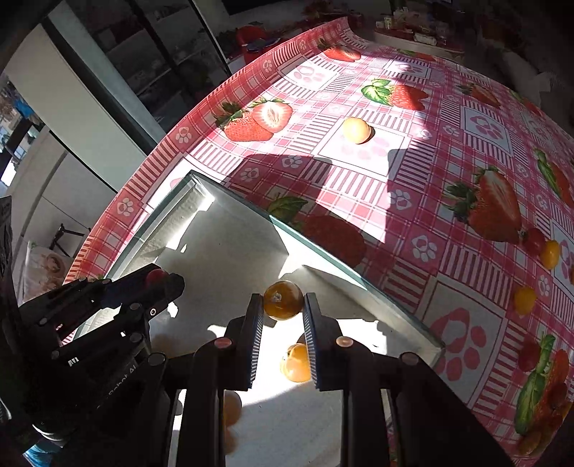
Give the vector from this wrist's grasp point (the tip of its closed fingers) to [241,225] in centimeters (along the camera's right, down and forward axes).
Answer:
(-3.1, -5.1, 3.3)

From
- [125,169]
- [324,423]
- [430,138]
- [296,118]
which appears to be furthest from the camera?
[125,169]

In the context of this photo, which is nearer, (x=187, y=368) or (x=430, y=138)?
(x=187, y=368)

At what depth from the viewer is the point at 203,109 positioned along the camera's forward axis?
0.192 meters

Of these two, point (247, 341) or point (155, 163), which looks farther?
point (155, 163)

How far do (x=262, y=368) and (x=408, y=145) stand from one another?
21.1 cm

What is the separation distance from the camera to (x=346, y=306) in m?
0.120

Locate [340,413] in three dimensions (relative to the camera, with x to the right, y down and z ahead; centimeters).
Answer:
(3.3, 9.4, 9.4)

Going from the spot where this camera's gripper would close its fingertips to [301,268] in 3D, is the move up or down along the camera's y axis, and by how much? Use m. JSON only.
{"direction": "up", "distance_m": 0.022}

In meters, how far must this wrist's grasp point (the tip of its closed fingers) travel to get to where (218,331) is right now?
0.048

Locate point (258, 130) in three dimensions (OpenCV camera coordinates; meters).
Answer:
(-0.025, -0.126, 0.218)

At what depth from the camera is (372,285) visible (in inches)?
3.66

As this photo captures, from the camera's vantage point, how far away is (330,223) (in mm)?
150

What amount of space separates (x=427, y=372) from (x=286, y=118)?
0.827 feet

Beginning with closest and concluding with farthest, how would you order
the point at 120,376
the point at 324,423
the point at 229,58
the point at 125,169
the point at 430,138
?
the point at 120,376 → the point at 324,423 → the point at 430,138 → the point at 125,169 → the point at 229,58

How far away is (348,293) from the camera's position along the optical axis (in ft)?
0.382

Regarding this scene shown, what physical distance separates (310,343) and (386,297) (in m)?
0.039

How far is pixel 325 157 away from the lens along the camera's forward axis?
17.8 centimetres

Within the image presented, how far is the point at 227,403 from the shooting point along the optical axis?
111mm

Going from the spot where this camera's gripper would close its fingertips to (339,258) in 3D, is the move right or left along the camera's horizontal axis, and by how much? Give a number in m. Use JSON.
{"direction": "right", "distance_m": 0.036}

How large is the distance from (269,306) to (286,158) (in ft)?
0.441

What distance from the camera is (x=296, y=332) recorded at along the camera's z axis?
0.121 meters

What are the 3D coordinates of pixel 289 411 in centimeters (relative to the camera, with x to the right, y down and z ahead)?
(0.5, 9.6, 10.2)

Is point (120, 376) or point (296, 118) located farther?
point (296, 118)

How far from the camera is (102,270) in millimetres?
174

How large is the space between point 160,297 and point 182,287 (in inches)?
1.00

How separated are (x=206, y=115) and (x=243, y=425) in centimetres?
27.6
